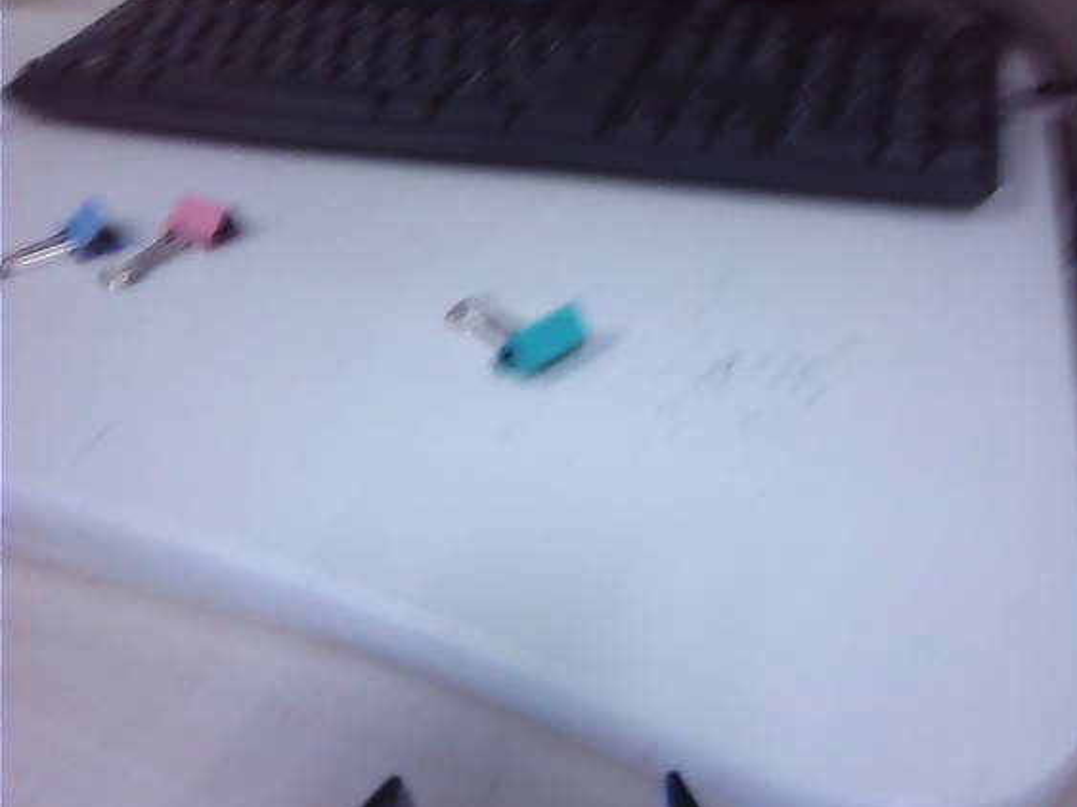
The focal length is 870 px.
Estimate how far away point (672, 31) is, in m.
0.40
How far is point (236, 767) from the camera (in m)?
0.23
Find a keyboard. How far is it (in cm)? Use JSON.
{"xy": [741, 92], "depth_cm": 35.7}
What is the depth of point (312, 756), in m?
0.23
